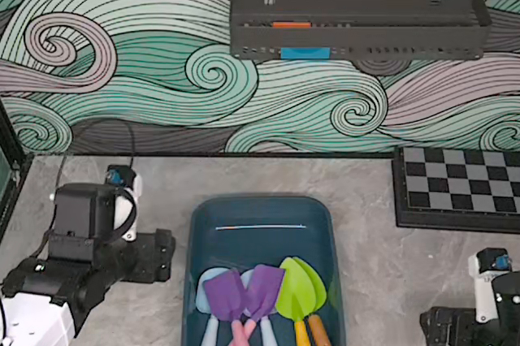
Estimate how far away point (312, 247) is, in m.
1.081
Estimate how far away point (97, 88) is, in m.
1.156
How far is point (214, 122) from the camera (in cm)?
121.0
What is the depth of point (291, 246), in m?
1.080
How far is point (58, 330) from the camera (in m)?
0.543
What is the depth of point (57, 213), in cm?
62.2
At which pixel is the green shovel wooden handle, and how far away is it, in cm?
(315, 278), 102.2 cm
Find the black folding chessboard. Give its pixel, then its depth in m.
(517, 190), 1.125 m
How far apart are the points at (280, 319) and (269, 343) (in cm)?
5.1
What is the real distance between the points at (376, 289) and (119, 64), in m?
0.633
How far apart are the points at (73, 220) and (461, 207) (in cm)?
73.7
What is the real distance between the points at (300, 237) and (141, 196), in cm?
34.4
